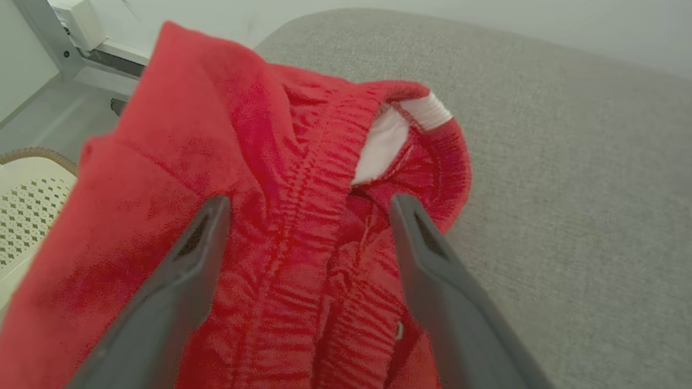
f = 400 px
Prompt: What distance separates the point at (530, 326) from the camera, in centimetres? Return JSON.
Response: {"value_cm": 15.2}

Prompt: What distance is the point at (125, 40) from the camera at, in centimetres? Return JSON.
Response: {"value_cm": 62.7}

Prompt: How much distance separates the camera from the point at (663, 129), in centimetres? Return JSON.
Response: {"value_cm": 23.2}

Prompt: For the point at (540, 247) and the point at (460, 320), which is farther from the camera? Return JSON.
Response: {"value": "point at (540, 247)"}

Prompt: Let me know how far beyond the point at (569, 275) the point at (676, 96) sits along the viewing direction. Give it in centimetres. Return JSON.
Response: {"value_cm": 9.4}

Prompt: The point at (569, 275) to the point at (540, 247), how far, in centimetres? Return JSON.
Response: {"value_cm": 1.5}

